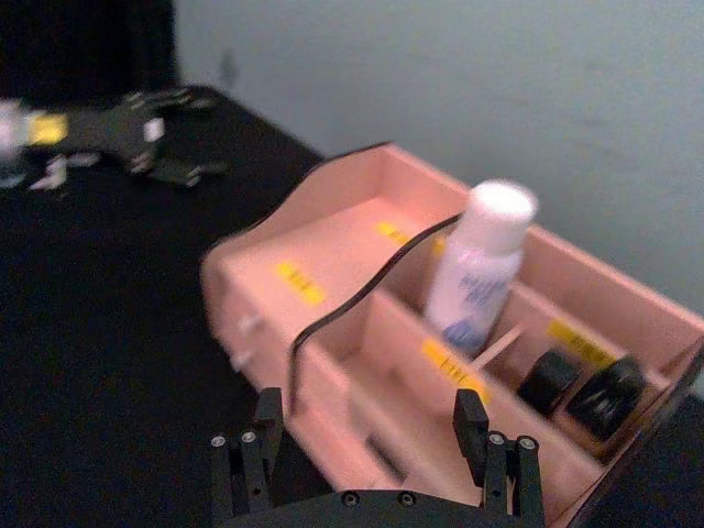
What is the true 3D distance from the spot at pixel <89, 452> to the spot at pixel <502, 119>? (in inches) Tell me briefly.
approx 17.5 inches

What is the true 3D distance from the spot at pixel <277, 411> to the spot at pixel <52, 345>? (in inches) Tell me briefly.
approx 11.8 inches

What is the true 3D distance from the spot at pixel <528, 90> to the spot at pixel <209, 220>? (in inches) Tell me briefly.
approx 14.2 inches

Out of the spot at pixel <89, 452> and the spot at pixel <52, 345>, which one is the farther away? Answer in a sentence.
The more distant is the spot at pixel <52, 345>.

